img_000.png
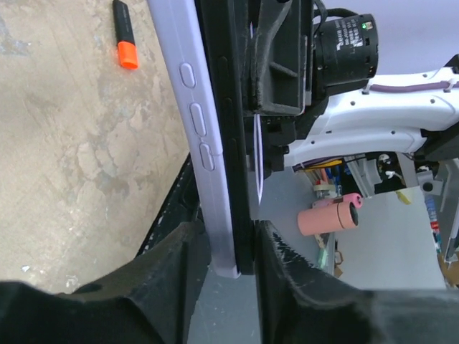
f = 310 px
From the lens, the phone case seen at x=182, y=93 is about 9.5cm away.
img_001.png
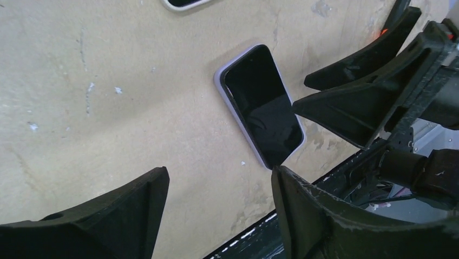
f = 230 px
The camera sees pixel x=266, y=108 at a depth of 27.6cm.
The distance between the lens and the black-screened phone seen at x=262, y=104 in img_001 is 27.3cm.
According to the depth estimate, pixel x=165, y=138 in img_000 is 48.1cm from the camera.
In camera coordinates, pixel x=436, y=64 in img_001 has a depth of 15.6cm.
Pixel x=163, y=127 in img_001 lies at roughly 23.7cm from the camera.
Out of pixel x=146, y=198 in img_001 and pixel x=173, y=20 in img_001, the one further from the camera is pixel x=173, y=20 in img_001.
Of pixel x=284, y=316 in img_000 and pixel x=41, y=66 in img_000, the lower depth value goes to pixel x=284, y=316 in img_000.
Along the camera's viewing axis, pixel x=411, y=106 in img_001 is 18.8cm out.
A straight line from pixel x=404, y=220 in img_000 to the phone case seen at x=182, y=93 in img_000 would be 321.8cm long.
